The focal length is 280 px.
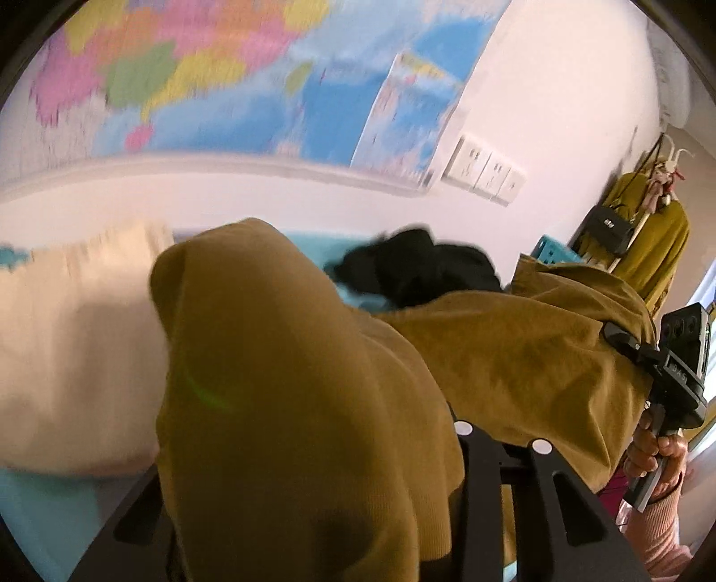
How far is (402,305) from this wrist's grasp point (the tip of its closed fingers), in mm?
278

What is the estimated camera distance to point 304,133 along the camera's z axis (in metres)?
0.280

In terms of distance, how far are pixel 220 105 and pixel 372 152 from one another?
0.211 meters

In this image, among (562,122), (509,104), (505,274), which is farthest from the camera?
(505,274)

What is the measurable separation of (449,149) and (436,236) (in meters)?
0.186

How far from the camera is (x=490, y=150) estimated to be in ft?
1.342

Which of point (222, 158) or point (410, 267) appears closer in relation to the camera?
point (222, 158)

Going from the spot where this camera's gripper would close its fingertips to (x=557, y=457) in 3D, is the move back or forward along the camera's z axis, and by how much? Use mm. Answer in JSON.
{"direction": "back", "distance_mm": 70}

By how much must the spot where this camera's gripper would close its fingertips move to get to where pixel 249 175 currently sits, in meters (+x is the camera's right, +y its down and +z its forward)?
(-0.134, -0.196, 0.159)

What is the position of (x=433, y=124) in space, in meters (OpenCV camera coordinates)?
(0.110, -0.273, 0.336)

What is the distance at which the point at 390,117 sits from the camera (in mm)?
306

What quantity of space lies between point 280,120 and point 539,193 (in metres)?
0.642

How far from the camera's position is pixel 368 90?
26.4cm

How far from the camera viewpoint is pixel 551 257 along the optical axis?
734 mm

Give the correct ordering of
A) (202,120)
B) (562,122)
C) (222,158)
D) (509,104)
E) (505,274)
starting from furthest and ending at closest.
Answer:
(505,274), (562,122), (509,104), (222,158), (202,120)

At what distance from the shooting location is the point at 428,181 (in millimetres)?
416

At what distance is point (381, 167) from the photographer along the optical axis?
36.3cm

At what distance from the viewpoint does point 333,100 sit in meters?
0.259

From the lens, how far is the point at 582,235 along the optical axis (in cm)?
86.9

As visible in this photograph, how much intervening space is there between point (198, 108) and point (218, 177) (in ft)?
0.306

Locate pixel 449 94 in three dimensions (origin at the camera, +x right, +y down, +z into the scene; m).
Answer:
(0.131, -0.314, 0.301)

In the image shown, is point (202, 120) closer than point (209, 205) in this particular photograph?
Yes

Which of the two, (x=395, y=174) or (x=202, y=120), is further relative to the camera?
(x=395, y=174)

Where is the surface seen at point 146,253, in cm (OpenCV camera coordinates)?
(-22.3, -5.7, 22.1)

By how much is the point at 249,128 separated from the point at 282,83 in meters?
0.064

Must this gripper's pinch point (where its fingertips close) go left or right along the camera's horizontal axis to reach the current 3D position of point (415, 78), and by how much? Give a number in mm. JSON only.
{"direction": "right", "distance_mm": 73}

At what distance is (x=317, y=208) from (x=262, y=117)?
15.7cm
